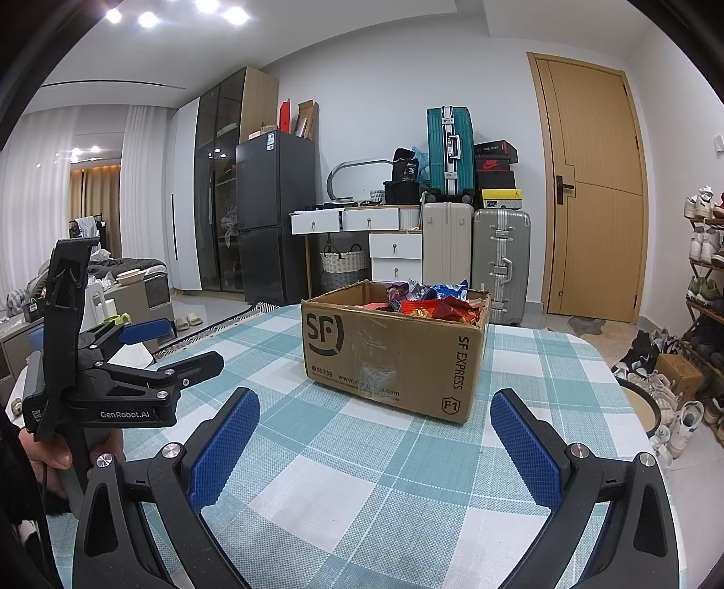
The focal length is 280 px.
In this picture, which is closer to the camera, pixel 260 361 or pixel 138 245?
pixel 260 361

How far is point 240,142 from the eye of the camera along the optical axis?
211.5 centimetres

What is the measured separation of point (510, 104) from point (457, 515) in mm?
2509

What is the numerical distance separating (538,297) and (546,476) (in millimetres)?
2300

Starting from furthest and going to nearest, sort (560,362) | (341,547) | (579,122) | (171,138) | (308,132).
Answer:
(171,138) → (308,132) → (579,122) → (560,362) → (341,547)

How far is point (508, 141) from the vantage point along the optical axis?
1.725 m

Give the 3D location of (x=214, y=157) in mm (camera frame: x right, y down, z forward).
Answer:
(-1526, -1432, 2348)

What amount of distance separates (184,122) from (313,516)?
3886 mm

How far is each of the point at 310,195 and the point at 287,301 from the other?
96.8cm

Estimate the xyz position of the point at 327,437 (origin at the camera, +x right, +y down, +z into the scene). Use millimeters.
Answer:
(-34, 133, 237)

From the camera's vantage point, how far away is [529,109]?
1569 mm

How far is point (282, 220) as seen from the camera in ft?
6.931

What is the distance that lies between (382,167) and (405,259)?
89.2 cm

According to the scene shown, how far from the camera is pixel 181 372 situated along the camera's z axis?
14.7 cm

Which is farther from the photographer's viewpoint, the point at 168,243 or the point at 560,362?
the point at 168,243

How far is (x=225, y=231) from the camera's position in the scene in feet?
8.198

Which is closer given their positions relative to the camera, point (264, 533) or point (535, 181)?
point (264, 533)

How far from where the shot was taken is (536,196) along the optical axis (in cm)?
174.8

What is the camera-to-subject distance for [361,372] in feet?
0.914

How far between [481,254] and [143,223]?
3.666 metres

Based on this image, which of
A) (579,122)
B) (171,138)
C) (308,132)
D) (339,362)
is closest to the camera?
(339,362)

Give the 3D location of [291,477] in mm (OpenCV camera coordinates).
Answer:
(-59, 146, 186)

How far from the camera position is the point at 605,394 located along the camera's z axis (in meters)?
0.236
